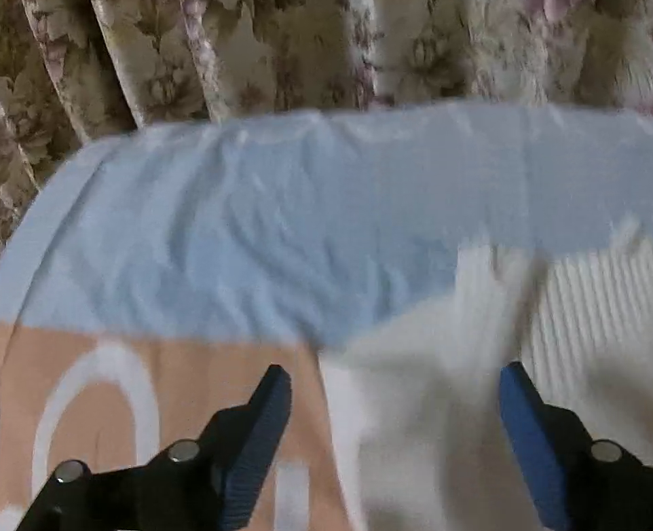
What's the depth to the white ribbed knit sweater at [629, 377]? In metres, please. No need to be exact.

Depth: 0.17 m.

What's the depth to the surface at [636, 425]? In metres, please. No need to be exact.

Depth: 0.15 m.

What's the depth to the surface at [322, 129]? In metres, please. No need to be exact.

Depth: 0.35 m.

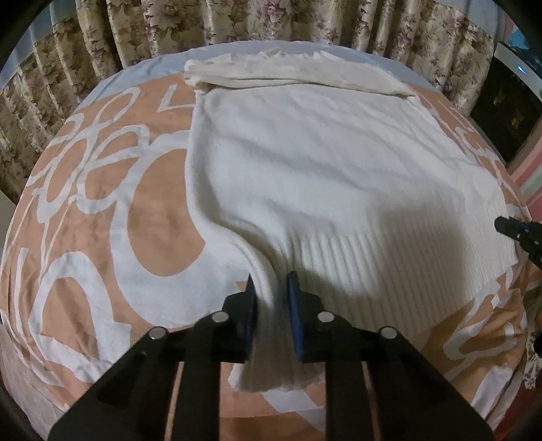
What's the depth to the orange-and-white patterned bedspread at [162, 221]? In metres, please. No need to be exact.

Depth: 0.15 m.

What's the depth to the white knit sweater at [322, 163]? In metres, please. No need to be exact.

Depth: 0.17 m.

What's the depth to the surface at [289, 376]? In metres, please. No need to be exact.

Depth: 0.09 m.

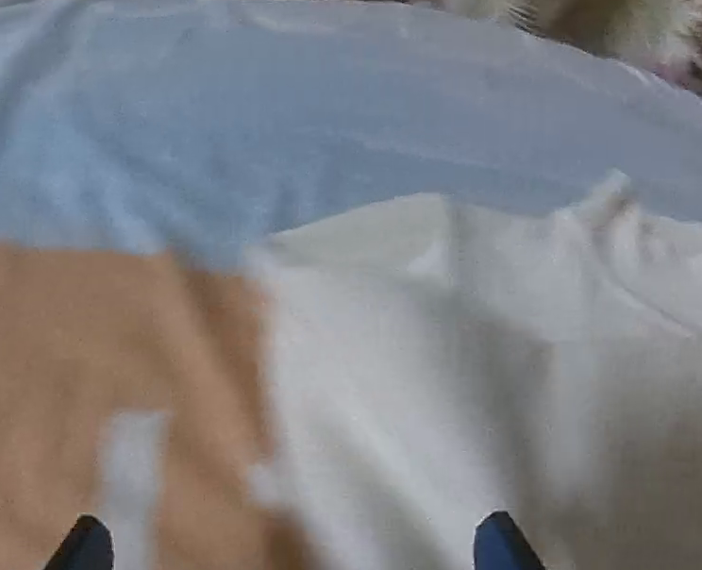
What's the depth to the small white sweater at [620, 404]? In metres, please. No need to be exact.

Depth: 0.20 m.

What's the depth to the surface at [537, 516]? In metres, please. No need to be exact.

Depth: 0.16 m.

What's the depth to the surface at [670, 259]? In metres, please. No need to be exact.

Depth: 0.26 m.

